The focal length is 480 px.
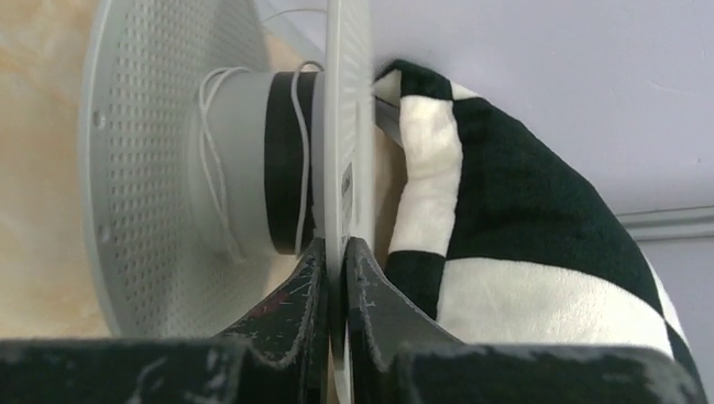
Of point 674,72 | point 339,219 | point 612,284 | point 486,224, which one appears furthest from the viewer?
point 674,72

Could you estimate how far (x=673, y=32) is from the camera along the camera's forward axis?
0.329 metres

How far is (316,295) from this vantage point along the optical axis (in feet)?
0.325

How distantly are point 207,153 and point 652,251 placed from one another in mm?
563

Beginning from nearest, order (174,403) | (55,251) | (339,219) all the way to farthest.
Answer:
(174,403), (339,219), (55,251)

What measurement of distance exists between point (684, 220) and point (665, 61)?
26.8 cm

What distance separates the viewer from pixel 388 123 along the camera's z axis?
1.318 ft

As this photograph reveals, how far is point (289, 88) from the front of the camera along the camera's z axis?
0.652ft

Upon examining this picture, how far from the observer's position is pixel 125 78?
147mm

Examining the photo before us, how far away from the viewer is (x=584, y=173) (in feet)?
1.698

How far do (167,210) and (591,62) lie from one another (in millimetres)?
338

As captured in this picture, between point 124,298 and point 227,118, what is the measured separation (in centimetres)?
8.1

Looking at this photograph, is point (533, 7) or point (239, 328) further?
point (533, 7)

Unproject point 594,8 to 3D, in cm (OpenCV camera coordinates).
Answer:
(16.4, -13.4, 32.2)

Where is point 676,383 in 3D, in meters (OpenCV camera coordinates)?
(0.023, 0.013, 0.034)

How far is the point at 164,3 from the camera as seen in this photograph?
0.168 metres

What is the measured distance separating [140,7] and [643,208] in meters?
0.582

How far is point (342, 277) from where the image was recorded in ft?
0.394

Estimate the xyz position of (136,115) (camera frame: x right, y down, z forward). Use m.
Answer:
(-0.072, -0.028, 0.153)

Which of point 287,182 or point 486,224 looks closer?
point 287,182

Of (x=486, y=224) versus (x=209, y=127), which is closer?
(x=209, y=127)

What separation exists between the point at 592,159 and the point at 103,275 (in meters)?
0.478

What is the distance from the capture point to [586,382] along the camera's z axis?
3.3 centimetres
